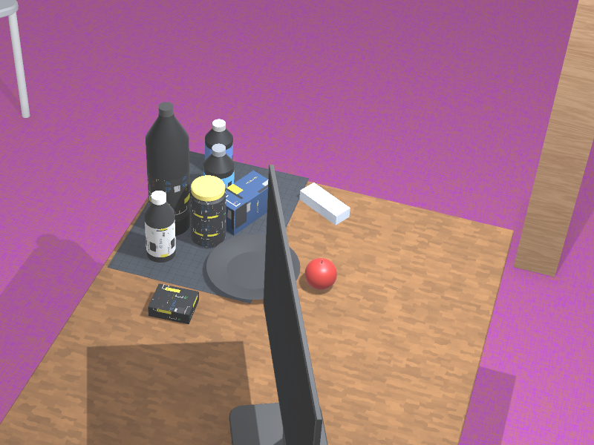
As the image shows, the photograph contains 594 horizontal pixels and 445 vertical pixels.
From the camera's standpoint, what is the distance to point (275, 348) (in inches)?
77.30

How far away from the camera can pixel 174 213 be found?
7.814ft

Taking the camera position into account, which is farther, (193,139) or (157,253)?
(193,139)

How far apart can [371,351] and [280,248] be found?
1.551 ft

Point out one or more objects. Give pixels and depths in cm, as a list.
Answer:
- block [324, 203]: 248.7 cm
- bottle [169, 164]: 229.0 cm

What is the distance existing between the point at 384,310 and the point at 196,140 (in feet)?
6.159

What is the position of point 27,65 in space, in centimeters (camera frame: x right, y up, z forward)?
(-102.7, 59.9, 432.2)

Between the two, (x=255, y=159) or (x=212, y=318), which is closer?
(x=212, y=318)

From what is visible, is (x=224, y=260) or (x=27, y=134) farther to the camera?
(x=27, y=134)

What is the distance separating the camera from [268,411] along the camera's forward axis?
2.070 meters

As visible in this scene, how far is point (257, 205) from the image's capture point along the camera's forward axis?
2.448 m

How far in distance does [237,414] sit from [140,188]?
1861 mm

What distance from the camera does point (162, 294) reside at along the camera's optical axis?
225.5 centimetres

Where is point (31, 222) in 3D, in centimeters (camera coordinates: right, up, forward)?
(-85.9, 0.1, 366.6)

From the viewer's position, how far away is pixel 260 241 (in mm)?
2406

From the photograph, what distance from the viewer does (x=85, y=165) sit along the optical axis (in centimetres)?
389.3

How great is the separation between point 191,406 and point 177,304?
0.238 meters

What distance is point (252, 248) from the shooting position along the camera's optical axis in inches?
94.35
